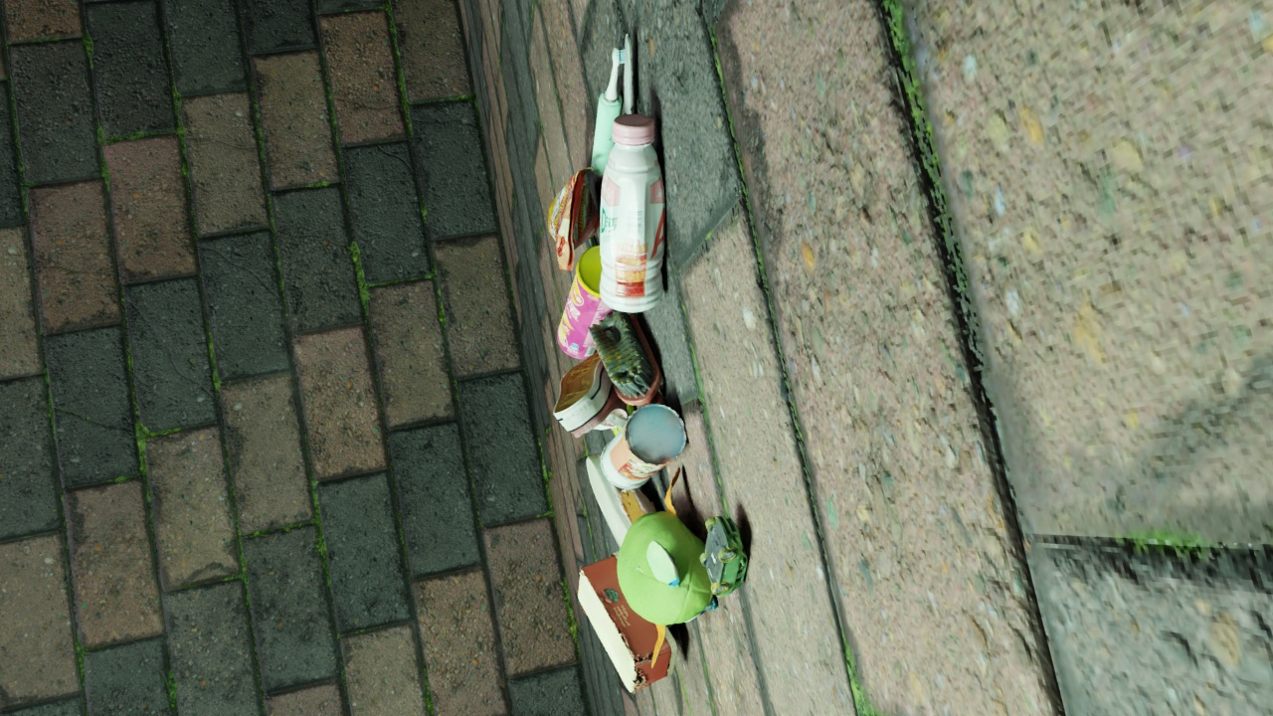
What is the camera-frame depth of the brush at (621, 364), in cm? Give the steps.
Edges: (611, 312), (658, 401)
Actual size parallel to the image plane: about 12.1 cm
Apparent size = sqrt((658 - 611)^2 + (401 - 312)^2) = 101 px
Focal length: about 910 px
Depth = focal length * actual size / apparent size = 910 * 12.1 / 101 = 109.0 cm
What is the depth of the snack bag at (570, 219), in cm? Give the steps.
Edges: (577, 171), (571, 270)
Actual size parallel to the image plane: about 12.9 cm
Apparent size = sqrt((577 - 571)^2 + (270 - 171)^2) = 99 px
Depth = focal length * actual size / apparent size = 910 * 12.9 / 99 = 118.6 cm
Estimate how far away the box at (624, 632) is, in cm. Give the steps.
Edges: (593, 563), (657, 681)
Actual size parallel to the image plane: about 17.9 cm
Apparent size = sqrt((657 - 593)^2 + (681 - 563)^2) = 134 px
Depth = focal length * actual size / apparent size = 910 * 17.9 / 134 = 121.6 cm
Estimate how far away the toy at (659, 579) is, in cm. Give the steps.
Edges: (680, 469), (653, 664)
Actual size parallel to the image plane: about 22.5 cm
Apparent size = sqrt((680 - 653)^2 + (664 - 469)^2) = 197 px
Depth = focal length * actual size / apparent size = 910 * 22.5 / 197 = 103.9 cm
